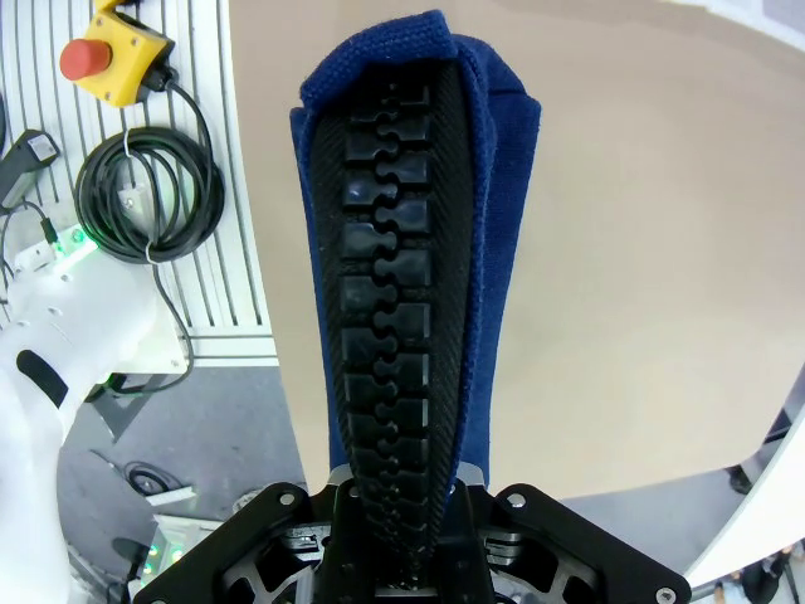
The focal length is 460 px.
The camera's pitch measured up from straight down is 30 deg.
